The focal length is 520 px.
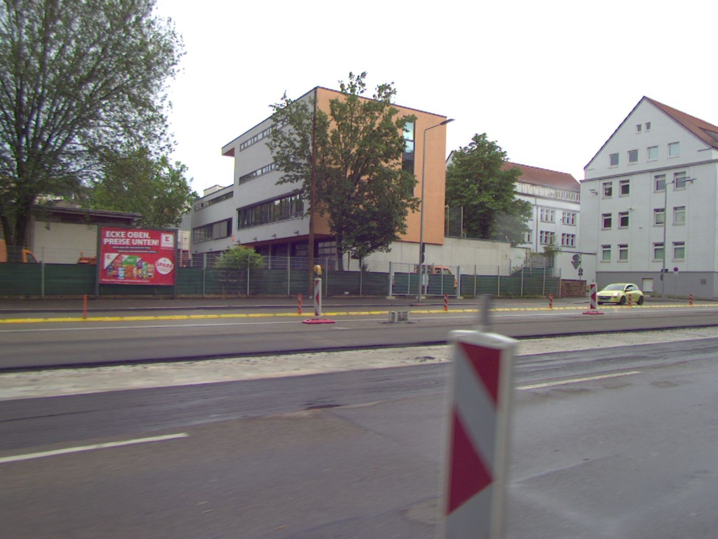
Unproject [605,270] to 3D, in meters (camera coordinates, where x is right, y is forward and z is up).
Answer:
(30.12, 67.64, -0.12)

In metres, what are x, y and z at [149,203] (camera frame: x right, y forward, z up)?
(-27.45, 66.15, 8.36)

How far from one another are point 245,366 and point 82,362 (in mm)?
2494

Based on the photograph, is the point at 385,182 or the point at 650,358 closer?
the point at 650,358

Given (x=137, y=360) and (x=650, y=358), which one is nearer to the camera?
(x=137, y=360)

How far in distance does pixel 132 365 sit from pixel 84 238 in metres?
29.0

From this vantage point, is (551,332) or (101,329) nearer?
(101,329)

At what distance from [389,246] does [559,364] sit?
31586mm

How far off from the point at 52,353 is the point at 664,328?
15935 mm

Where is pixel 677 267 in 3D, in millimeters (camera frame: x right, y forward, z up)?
(34928, 61412, 153)

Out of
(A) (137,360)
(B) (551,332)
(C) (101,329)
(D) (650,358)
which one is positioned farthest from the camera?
(B) (551,332)

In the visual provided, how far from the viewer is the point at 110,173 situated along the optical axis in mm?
23289

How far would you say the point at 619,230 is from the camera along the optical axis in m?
66.4

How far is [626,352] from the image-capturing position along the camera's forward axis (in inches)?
434

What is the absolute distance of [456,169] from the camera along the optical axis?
61.0 meters

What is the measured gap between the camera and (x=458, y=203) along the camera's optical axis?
52766 mm

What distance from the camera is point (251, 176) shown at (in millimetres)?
46314

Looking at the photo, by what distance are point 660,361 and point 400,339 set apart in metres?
4.77

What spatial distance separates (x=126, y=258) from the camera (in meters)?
24.1

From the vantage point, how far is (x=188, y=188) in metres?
62.3

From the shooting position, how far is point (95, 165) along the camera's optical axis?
75.9ft

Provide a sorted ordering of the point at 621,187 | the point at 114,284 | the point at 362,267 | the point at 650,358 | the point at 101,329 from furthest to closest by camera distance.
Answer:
the point at 621,187
the point at 362,267
the point at 114,284
the point at 101,329
the point at 650,358

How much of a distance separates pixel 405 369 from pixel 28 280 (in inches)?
807
